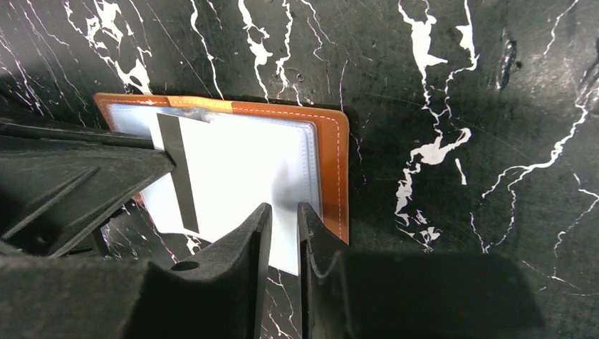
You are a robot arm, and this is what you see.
### What is the distance between pixel column 465, row 217 and pixel column 186, row 241, measured point to point, in m? Just the number.
0.210

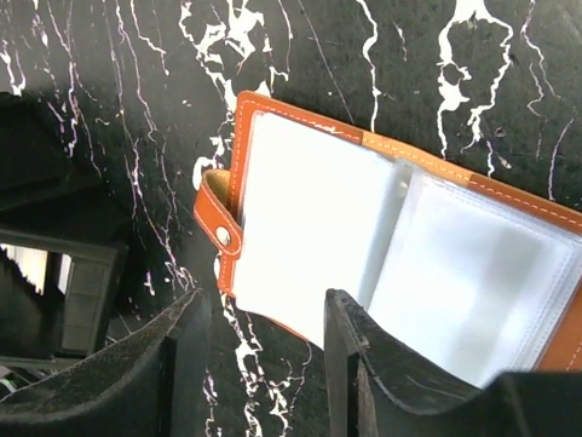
### What is the distance between pixel column 117, row 390 and pixel column 143, row 11, measured point to point, in m? Just the number.
0.233

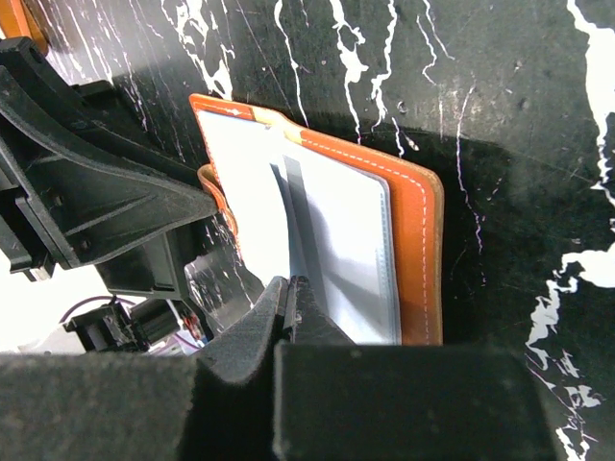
### What is the distance between pixel column 63, row 24 and pixel column 262, row 132, measured point to point, in m? Just the number.
0.370

